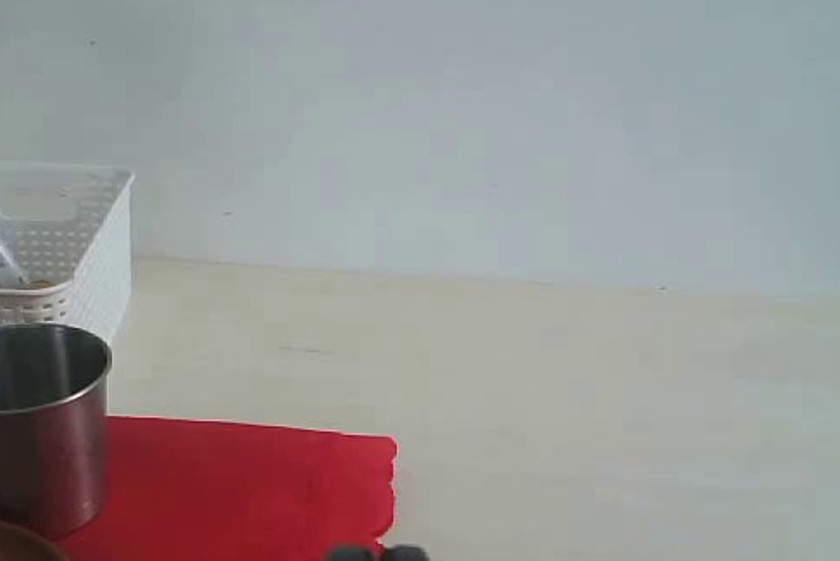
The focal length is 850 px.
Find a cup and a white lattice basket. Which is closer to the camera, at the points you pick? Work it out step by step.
Cup: pixel (19, 389), depth ≈ 41.8 cm
White lattice basket: pixel (57, 214), depth ≈ 62.6 cm
Compare the depths: 41.8 < 62.6
Closer: cup
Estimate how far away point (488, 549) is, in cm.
41.9
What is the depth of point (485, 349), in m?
0.60
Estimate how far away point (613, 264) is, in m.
0.69
